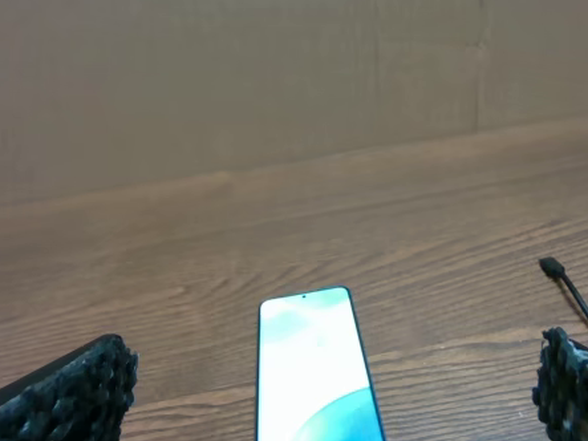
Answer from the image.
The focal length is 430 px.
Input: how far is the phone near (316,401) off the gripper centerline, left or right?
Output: left 1.4 cm
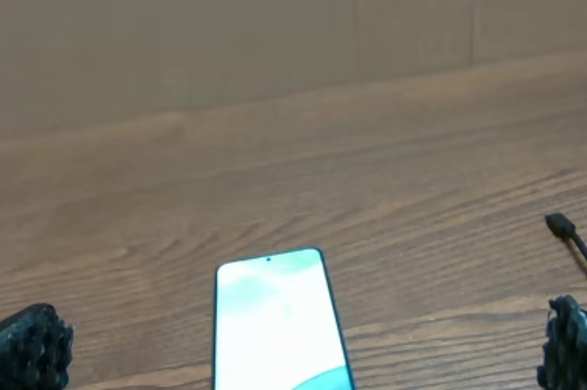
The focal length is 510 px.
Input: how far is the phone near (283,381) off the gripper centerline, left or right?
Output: left 1.4 cm
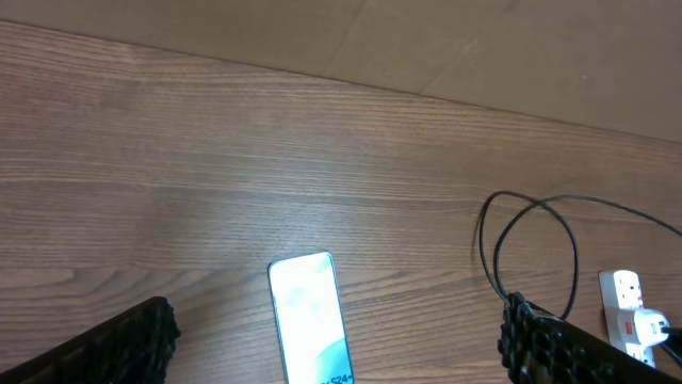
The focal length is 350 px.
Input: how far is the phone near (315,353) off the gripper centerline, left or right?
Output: left 2.9 cm
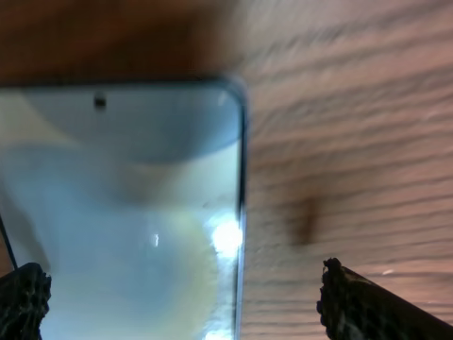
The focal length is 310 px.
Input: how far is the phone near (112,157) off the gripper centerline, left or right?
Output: left 2.1 cm
